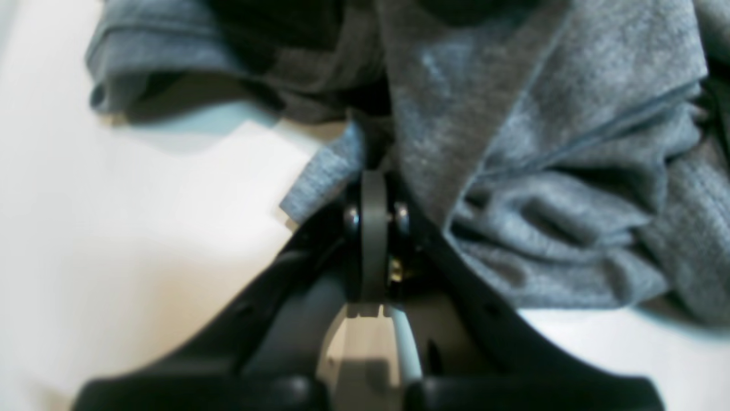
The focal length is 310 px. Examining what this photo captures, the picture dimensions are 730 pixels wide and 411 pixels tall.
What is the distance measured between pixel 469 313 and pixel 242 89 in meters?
0.13

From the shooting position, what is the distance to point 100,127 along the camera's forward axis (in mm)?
135

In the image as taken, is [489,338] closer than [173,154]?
Yes

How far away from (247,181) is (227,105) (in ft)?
0.12

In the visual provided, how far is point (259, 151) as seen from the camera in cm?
13.4

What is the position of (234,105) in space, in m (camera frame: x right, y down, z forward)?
(-0.061, -0.046, 0.138)

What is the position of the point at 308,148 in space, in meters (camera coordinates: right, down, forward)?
(-0.027, -0.026, 0.135)

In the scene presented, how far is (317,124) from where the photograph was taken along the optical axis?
0.14 meters

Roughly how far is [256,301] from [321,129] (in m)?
0.09

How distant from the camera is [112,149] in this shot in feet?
0.44

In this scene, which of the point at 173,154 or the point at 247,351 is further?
the point at 173,154

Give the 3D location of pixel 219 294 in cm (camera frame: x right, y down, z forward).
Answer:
(-5.9, 3.3, 12.0)

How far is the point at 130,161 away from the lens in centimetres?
13.2

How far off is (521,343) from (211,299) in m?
0.11

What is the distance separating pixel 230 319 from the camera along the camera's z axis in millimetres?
60

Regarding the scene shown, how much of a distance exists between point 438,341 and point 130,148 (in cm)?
14.6

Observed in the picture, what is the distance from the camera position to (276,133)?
0.447ft

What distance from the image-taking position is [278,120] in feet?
0.45

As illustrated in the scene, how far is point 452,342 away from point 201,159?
122 millimetres

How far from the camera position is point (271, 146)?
0.14 meters
